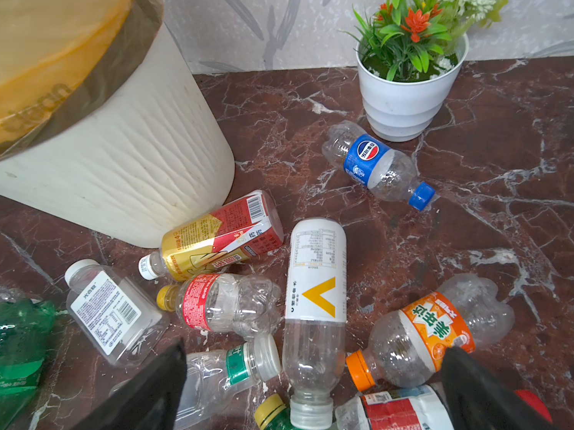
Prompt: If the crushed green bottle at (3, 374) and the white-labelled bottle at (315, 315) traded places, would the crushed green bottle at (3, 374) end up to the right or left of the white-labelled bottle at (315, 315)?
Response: right

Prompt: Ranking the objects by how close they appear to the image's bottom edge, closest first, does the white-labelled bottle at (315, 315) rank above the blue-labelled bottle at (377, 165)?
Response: yes

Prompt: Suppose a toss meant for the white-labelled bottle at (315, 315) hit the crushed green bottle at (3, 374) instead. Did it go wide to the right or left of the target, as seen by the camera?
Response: left

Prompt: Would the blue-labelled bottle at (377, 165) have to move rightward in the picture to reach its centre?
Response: no

